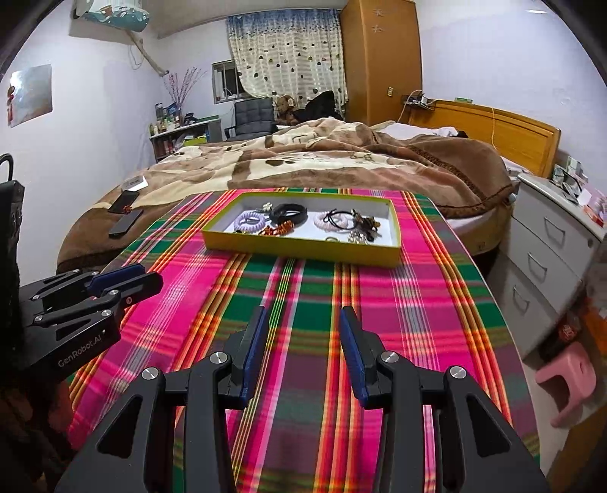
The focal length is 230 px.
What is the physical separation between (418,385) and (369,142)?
142.0 cm

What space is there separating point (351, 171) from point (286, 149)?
508 millimetres

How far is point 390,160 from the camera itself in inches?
36.34

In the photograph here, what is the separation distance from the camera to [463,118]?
1.085 metres

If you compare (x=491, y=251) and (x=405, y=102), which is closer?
(x=491, y=251)

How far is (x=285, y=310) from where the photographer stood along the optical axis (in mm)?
240

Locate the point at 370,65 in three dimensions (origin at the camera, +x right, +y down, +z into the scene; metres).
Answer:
(0.590, -1.621, 1.447)

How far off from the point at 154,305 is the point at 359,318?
244 millimetres

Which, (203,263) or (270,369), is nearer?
(270,369)

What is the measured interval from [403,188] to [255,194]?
45.6cm

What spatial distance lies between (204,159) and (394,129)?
1.368 m

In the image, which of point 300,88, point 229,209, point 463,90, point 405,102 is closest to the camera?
point 229,209

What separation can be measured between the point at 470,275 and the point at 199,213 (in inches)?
19.70

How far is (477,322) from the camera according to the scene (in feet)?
0.646

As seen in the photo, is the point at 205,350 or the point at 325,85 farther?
the point at 325,85

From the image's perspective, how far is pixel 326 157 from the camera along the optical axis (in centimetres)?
97.1

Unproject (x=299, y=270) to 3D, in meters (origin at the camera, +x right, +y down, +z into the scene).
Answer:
(-0.003, 0.020, 0.290)

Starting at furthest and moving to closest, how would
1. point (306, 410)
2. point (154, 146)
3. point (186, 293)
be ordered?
point (154, 146), point (186, 293), point (306, 410)

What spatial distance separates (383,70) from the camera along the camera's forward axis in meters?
1.470

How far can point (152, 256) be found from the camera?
13.15 inches

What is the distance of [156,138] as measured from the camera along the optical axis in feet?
6.550

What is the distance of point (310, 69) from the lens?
2050 millimetres

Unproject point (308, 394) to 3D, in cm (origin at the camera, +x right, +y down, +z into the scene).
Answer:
(0.5, 11.2, 16.4)
